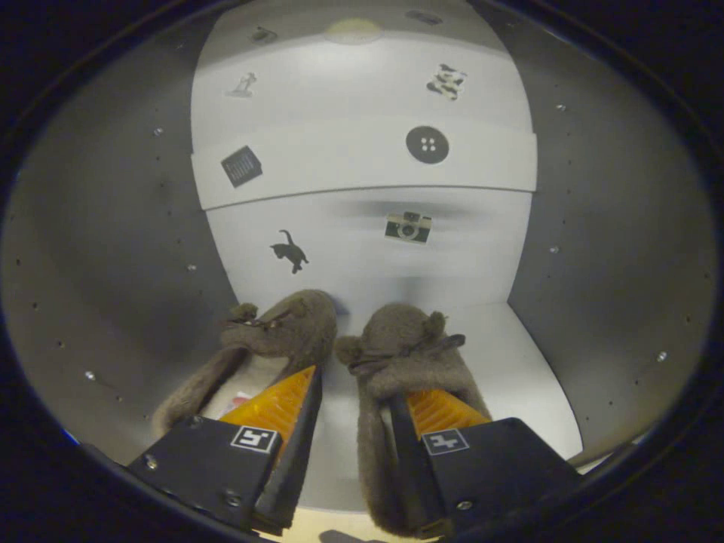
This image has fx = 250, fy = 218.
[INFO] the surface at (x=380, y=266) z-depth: 265 mm
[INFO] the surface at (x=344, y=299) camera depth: 291 mm
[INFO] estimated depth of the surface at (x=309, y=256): 258 mm
